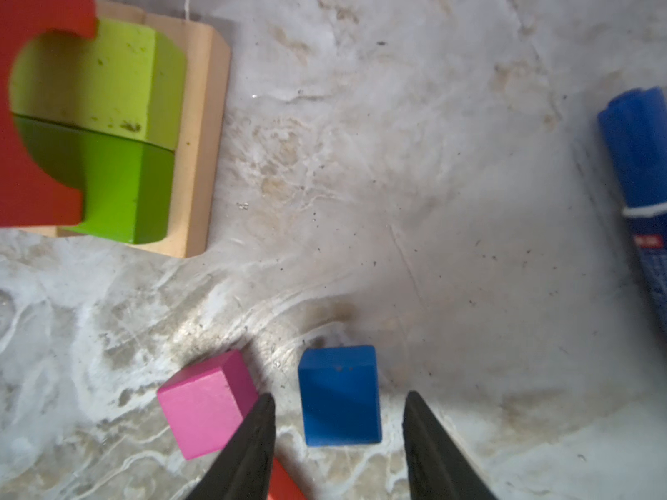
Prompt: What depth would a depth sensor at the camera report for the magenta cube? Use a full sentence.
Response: As far as I can tell, the magenta cube is 4.3 in from the camera.

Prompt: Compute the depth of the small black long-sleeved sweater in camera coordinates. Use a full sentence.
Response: No small black long-sleeved sweater in view, so I can't say.

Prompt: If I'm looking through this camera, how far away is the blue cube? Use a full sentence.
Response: Looking through the camera, the blue cube is about 4.0 in away.

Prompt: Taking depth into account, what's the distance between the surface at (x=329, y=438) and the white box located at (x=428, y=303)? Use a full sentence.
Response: I don't see any white box in this image.

